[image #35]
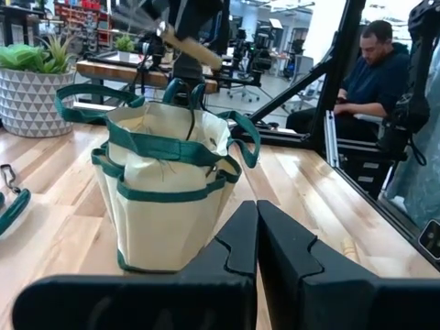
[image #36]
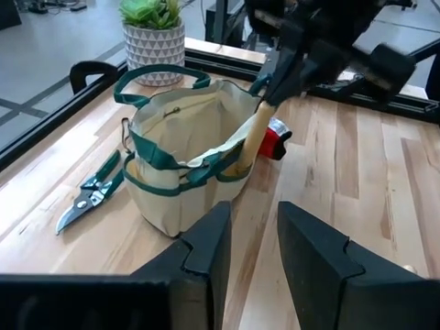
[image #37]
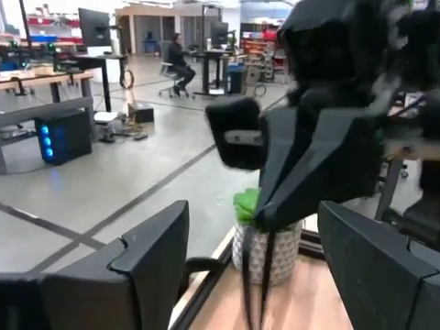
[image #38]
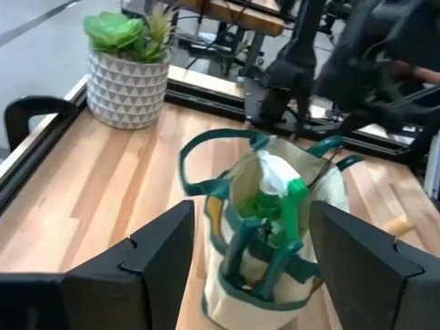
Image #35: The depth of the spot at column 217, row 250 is 6.8 cm.
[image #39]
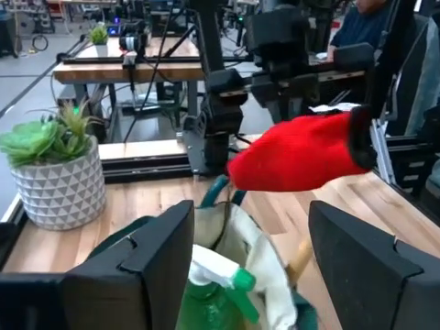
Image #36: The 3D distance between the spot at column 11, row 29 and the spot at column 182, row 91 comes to 363.1 cm.
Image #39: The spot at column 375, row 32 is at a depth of 189.7 cm.
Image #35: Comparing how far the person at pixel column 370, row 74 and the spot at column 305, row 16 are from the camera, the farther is the spot at column 305, row 16.
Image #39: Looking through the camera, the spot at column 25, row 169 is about 44.3 cm away.
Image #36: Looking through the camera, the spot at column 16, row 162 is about 47.9 cm away.
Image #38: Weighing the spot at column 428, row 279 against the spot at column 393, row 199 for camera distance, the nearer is the spot at column 428, row 279.
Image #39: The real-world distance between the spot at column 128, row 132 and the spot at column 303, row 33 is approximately 223.3 cm.
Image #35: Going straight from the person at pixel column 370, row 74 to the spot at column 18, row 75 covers 221.0 cm.
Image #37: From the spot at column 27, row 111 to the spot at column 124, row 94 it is 205.0 cm.
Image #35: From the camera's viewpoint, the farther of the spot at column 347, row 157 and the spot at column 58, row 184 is the spot at column 347, row 157.
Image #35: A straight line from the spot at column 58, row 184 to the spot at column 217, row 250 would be 45.6 cm long.
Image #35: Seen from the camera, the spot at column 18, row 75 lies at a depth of 54.7 cm.
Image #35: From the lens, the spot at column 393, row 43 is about 204.7 cm away.
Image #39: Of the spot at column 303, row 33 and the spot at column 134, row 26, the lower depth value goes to the spot at column 303, row 33.
